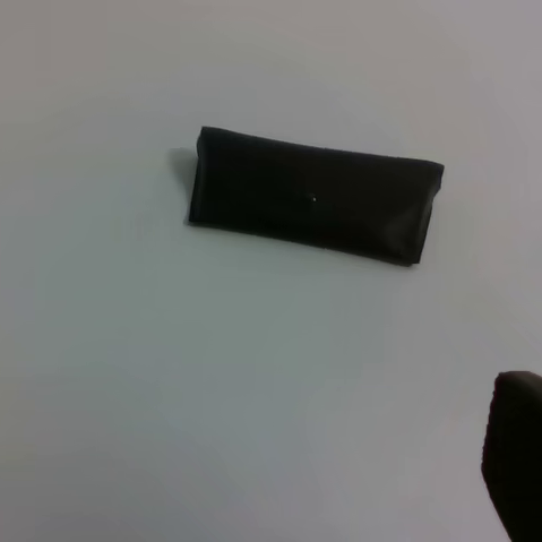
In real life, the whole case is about 6.5 inches long.
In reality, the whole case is 2.6 inches wide.
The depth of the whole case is 18.8 inches.
